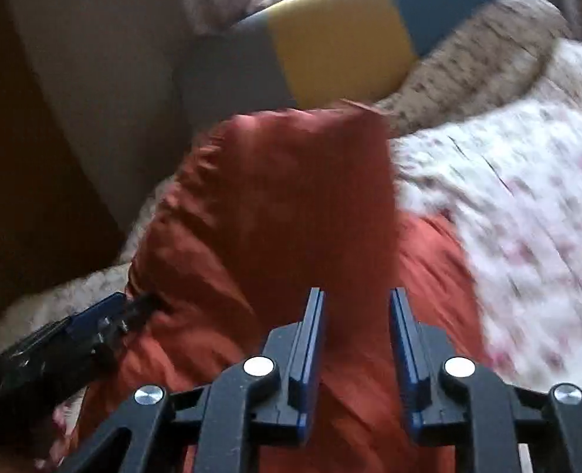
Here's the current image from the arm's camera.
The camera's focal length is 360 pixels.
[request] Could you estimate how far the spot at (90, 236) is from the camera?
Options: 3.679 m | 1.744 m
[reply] 1.744 m
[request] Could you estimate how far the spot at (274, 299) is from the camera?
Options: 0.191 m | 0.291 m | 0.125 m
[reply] 0.191 m
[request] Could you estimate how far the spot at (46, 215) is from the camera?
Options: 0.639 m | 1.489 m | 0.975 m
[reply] 1.489 m
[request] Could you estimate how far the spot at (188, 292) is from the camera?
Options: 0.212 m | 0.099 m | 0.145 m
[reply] 0.212 m
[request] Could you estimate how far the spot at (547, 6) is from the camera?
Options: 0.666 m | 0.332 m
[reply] 0.666 m
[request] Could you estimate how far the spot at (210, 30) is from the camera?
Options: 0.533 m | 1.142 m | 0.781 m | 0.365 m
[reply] 1.142 m
